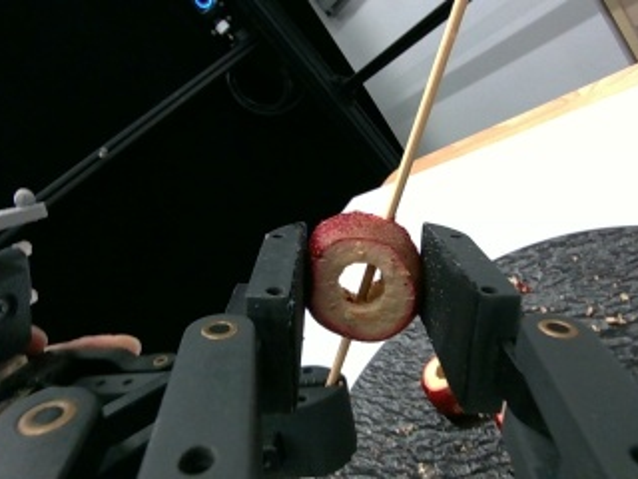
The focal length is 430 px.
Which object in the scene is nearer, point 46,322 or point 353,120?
point 46,322

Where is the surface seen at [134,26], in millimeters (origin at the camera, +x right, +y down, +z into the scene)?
(-575, -664, 1357)

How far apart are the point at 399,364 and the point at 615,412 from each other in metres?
0.200

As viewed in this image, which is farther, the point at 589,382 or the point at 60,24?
the point at 60,24

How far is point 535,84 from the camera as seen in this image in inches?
56.39

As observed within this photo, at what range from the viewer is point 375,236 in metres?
0.106

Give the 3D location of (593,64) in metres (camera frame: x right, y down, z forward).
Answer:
(0.838, -0.533, 1.291)

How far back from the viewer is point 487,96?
61.47 inches

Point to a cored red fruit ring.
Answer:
(363, 276)

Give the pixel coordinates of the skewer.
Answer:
(421,110)

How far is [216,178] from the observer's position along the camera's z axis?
1.454 meters

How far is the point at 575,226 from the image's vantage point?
0.839ft

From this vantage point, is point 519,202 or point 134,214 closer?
point 519,202

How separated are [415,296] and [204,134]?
144.5 centimetres

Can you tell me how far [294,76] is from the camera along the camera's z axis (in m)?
1.561

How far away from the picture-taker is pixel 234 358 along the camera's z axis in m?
0.065

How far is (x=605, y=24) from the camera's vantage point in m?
1.212

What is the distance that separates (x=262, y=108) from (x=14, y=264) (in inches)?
58.67

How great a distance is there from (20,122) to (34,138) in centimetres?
5.1
